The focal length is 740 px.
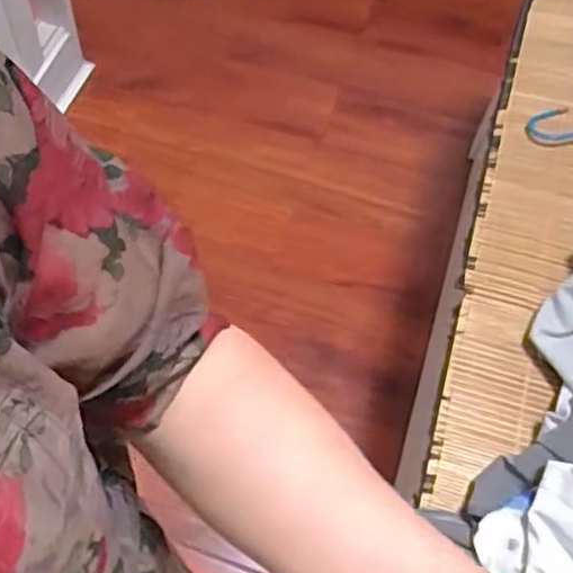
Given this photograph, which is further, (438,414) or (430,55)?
(430,55)

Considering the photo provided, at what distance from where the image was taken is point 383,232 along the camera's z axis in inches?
49.44

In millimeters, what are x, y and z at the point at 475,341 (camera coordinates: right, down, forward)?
(184, 53, 750)

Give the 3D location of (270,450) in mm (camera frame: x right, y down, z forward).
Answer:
(-8, 78, 358)

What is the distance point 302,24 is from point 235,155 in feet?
1.24

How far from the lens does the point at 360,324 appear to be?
3.990 feet

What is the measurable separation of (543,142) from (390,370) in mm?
433

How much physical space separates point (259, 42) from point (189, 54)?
142mm

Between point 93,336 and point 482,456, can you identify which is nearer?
point 93,336

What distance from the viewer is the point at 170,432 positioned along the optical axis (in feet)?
1.23

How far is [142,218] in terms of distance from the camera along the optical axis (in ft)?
1.21

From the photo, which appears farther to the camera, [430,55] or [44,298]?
[430,55]

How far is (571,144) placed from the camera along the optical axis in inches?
34.09

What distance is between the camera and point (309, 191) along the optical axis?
1331 millimetres

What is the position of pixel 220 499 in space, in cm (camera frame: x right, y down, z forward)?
(-3.3, 10.3, 36.2)

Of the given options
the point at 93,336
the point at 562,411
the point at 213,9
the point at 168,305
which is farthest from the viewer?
the point at 213,9

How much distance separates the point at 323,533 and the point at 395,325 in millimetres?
858

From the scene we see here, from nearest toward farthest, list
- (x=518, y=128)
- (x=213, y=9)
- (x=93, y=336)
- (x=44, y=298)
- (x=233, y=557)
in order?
(x=44, y=298) < (x=93, y=336) < (x=518, y=128) < (x=233, y=557) < (x=213, y=9)

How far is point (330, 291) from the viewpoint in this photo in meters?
1.25

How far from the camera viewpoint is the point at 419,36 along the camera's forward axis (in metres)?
1.57

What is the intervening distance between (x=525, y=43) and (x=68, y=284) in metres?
0.81

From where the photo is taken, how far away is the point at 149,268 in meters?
0.35

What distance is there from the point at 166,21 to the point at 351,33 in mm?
382
